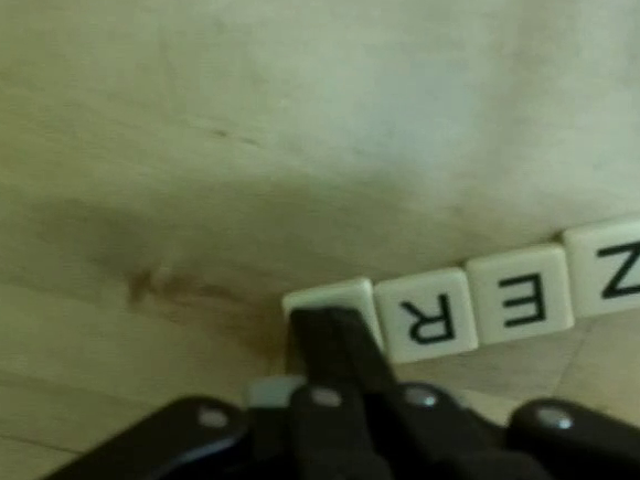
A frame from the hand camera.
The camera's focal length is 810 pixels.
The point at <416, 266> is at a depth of 6.8 inches.
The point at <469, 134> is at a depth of 6.4 inches.
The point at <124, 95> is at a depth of 6.1 inches.
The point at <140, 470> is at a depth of 4.0 inches.
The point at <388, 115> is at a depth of 6.3 inches.
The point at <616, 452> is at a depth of 4.7 inches.
